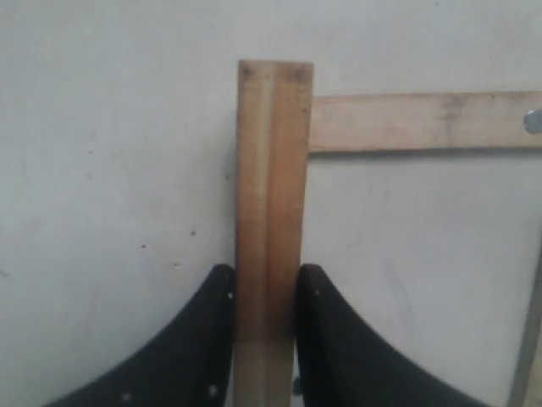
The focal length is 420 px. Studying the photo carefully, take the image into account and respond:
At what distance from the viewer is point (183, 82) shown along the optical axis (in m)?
0.133

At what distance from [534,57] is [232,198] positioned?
0.106 m

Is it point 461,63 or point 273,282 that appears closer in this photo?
point 273,282

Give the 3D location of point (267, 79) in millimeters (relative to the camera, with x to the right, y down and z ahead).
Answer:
(-1, -23, 90)

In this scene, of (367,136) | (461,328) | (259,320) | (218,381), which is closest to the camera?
(218,381)

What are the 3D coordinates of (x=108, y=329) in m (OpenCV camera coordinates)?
(-0.058, 0.052, 0.152)

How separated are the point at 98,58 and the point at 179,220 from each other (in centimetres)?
5.7

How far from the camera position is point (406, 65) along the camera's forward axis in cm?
13.2

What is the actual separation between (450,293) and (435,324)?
1.3cm

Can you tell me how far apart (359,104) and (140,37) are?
2.78 inches

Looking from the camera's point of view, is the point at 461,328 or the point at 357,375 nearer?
the point at 357,375

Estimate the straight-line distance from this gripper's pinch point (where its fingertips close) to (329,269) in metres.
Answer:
0.034

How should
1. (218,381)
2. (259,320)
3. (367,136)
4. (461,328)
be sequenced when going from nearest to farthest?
(218,381) < (259,320) < (367,136) < (461,328)

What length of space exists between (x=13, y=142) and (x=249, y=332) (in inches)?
4.17

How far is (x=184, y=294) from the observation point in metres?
0.149

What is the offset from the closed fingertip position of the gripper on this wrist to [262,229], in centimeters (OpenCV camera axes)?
(-0.1, -2.2, -2.0)

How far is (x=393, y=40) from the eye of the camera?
0.130m

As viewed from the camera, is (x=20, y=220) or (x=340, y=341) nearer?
(x=340, y=341)

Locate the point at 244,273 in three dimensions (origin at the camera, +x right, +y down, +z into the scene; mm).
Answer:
(-6, 21, 103)

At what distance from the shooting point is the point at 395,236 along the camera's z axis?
0.144m

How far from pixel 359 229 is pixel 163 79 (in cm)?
8.2

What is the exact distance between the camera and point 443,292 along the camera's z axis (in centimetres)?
14.9

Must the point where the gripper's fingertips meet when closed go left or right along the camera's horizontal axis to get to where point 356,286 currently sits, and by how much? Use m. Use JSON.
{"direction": "right", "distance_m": 0.031}

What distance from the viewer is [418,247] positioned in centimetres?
14.5

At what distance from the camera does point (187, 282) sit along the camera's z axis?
148 mm

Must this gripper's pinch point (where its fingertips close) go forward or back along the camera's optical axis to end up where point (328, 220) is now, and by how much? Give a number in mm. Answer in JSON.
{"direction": "forward", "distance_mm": 23}

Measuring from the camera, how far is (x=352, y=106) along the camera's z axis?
0.421 ft
